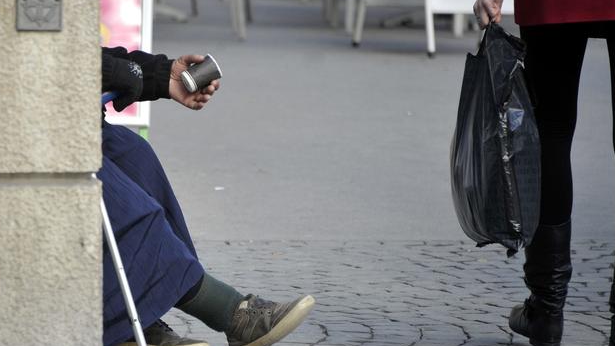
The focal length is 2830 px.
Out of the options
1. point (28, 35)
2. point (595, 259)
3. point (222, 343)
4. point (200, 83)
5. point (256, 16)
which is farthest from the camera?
point (256, 16)

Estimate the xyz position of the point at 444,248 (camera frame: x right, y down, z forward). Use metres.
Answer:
(0.56, 0.31, 11.53)

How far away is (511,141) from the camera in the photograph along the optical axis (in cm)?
788

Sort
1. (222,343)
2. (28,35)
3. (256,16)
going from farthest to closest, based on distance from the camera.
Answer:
1. (256,16)
2. (222,343)
3. (28,35)

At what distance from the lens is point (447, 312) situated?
9307mm

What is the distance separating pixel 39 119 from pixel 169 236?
1.24 m

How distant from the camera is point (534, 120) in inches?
311

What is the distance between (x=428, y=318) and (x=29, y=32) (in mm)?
3505

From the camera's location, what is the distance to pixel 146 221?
22.8 feet

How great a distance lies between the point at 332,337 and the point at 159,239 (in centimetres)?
168

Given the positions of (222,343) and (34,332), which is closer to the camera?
(34,332)

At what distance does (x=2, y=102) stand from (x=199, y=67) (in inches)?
55.0

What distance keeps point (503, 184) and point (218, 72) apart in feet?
3.61

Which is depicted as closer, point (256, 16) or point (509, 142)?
point (509, 142)

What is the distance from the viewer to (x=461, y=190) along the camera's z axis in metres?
8.07

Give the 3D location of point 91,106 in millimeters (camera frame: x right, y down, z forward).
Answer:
(-454, -140, 5945)

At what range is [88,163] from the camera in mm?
5964

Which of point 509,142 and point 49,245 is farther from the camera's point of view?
point 509,142

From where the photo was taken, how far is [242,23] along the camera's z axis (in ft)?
88.9

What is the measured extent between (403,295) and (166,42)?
1653cm

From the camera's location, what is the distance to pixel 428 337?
864 centimetres

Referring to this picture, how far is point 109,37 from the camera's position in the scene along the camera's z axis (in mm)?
12776

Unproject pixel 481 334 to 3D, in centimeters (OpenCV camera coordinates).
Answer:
(54, 50, 875)
